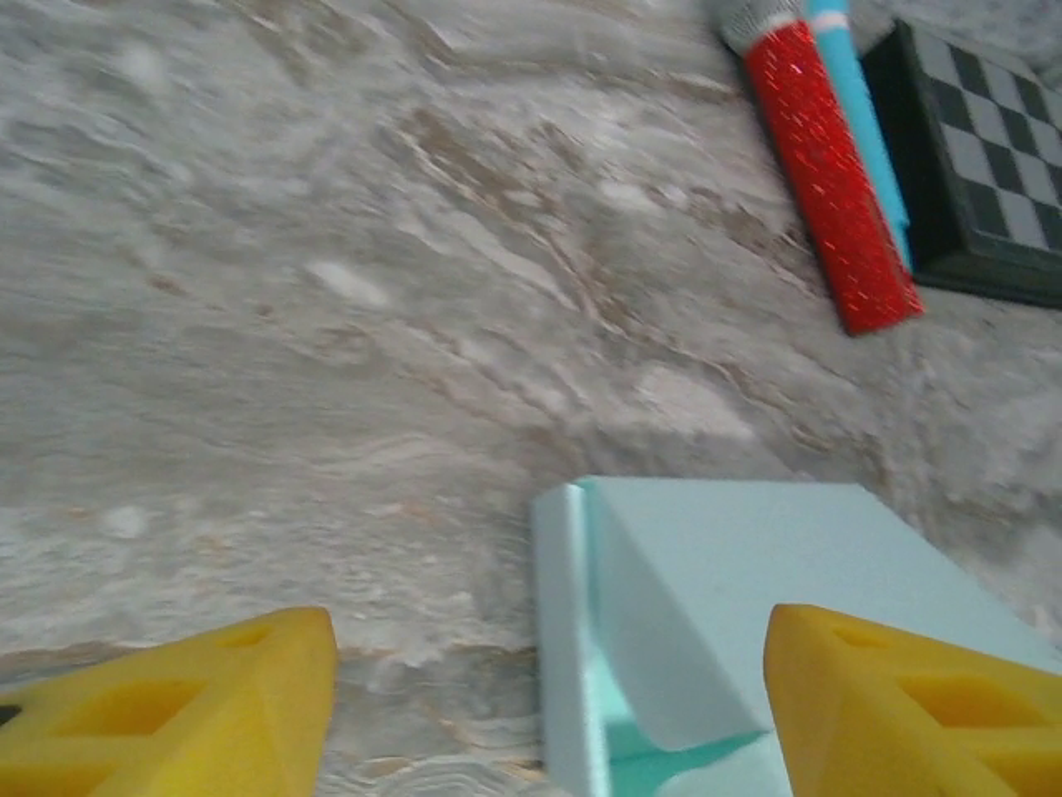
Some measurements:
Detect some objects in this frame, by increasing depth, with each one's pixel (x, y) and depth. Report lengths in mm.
- light blue box: [656, 598], 194 mm
- red glitter microphone: [872, 288], 357 mm
- blue marker: [891, 193], 389 mm
- black checkered chess box: [973, 138], 435 mm

